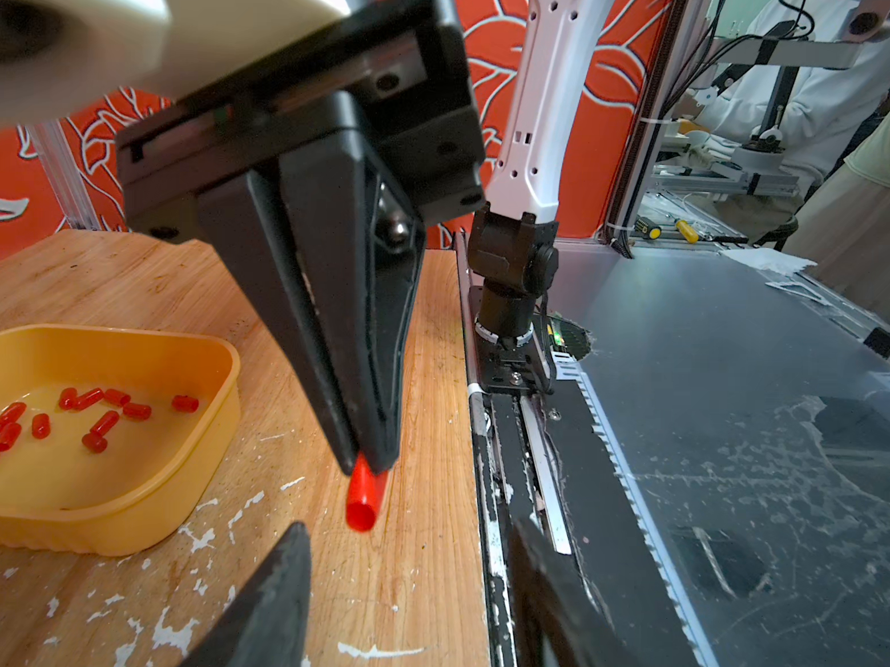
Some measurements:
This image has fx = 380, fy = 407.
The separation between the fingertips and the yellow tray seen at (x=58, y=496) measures 33.4 centimetres.
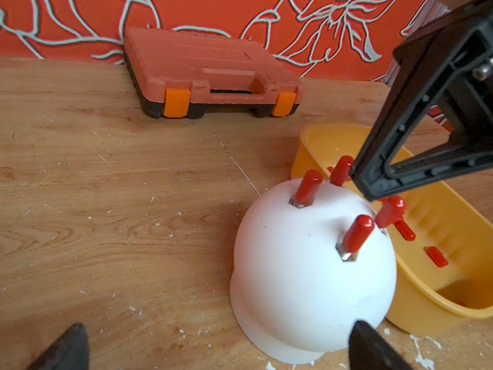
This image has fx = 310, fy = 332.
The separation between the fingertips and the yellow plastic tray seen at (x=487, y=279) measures 37.0 centimetres.
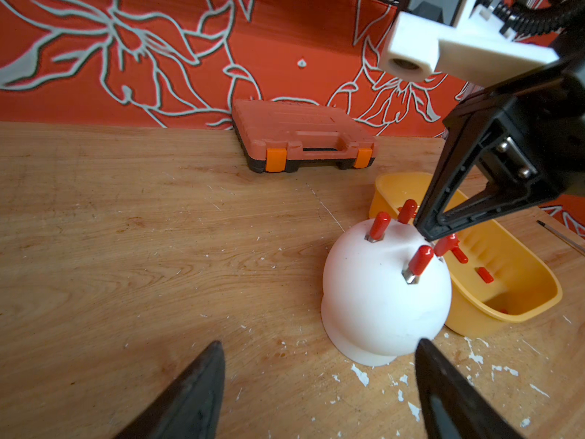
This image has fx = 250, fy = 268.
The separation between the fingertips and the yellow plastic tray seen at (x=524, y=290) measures 36.4 centimetres.
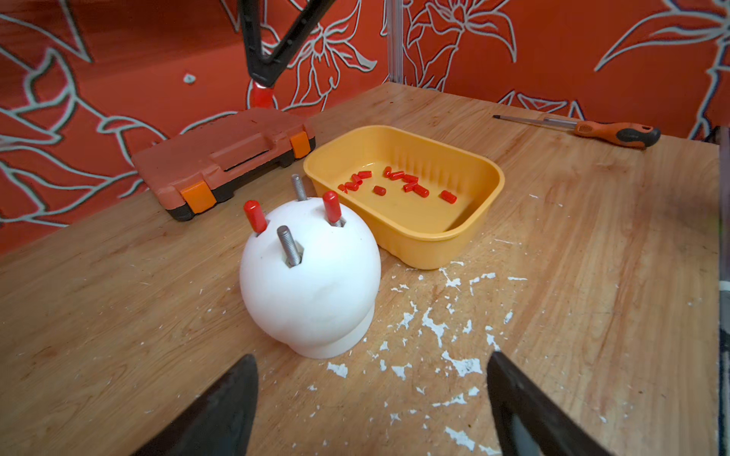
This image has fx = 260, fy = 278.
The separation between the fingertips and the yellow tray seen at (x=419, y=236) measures 15.6 centimetres.
